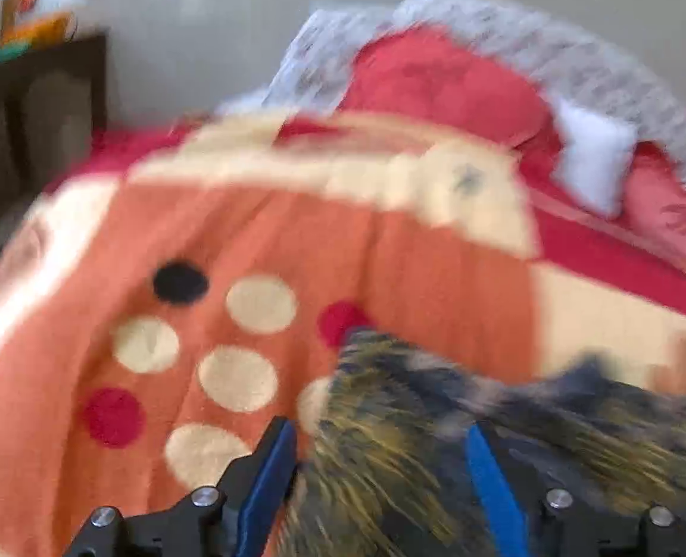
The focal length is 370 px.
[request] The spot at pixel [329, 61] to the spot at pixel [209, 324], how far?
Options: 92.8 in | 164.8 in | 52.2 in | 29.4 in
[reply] 29.4 in
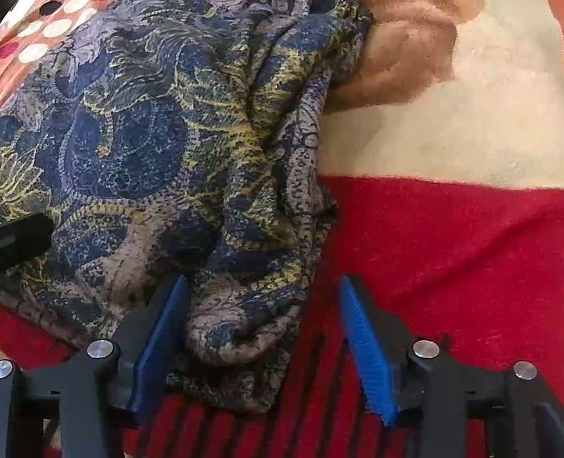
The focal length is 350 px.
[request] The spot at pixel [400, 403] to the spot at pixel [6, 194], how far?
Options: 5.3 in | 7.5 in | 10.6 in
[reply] 7.5 in
